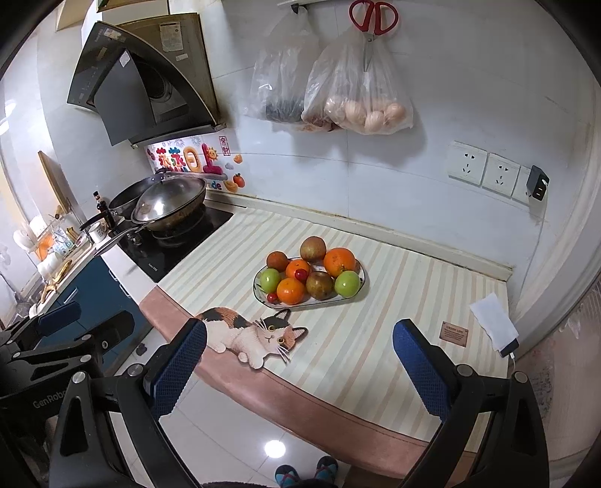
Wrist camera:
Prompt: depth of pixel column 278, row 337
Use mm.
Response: about 492 mm

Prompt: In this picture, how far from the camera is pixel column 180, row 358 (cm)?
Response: about 8.6 cm

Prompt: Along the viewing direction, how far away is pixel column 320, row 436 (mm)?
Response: about 322 mm

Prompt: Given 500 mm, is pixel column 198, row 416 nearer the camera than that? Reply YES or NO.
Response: NO

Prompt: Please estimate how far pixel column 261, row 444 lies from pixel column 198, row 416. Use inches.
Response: about 14.9 in

